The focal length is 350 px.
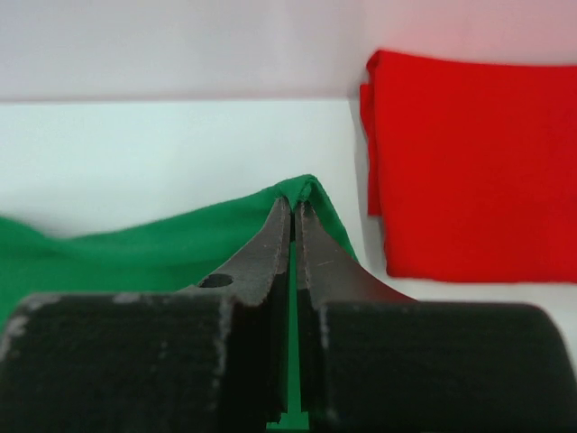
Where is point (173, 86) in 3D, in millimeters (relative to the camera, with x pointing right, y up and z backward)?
(-109, 122, -321)

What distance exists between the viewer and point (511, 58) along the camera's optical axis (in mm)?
314

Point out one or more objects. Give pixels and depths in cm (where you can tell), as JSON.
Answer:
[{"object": "green cloth", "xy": [136, 248]}, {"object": "folded red t-shirt", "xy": [469, 162], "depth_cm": 32.3}]

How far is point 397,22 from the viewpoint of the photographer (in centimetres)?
28.3

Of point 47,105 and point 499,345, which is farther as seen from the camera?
point 47,105

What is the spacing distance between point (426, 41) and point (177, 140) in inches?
9.86

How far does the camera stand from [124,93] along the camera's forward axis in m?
0.325

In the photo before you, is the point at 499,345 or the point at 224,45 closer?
the point at 499,345

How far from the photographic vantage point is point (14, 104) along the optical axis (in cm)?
33.0

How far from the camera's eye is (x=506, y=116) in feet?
1.103

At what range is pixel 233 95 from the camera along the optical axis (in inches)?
13.05

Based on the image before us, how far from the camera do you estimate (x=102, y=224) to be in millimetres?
325

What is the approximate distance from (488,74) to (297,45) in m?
0.187

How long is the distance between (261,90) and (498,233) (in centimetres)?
24.3

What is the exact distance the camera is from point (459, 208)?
0.994 ft

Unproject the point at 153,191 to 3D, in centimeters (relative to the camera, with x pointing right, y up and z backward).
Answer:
(-13.4, 2.6, -34.0)

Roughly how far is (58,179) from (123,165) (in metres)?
0.069
